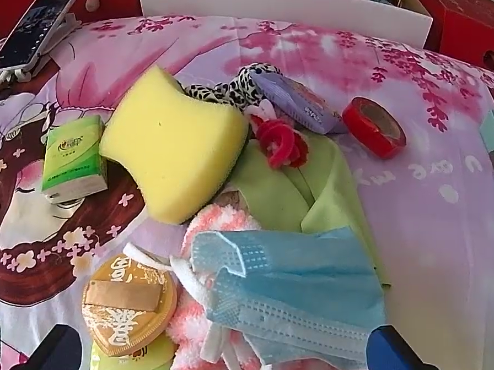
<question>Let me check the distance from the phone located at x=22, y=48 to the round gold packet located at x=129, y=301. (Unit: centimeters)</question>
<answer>36.5</answer>
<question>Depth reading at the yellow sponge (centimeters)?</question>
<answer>18.8</answer>
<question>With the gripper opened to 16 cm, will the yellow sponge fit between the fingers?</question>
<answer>yes</answer>
